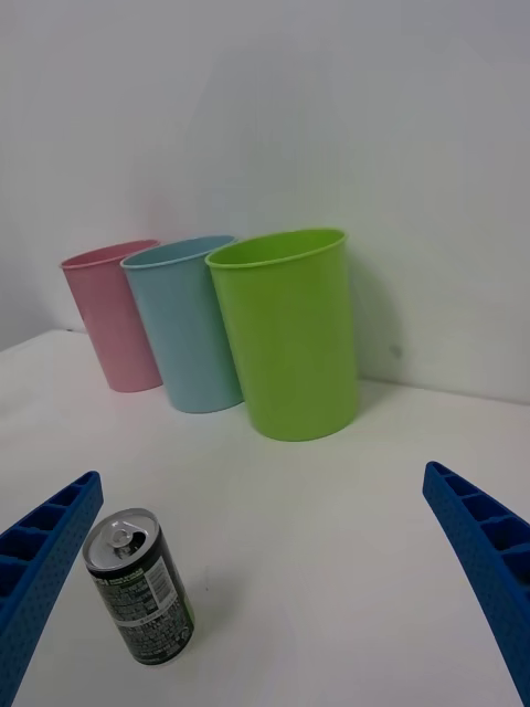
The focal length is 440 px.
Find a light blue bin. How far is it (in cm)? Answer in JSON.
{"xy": [176, 298], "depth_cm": 55.2}
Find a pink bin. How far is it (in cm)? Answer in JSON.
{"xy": [98, 285], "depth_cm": 65.1}
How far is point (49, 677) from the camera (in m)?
0.32
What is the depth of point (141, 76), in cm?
62.8
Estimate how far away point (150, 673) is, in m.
0.31
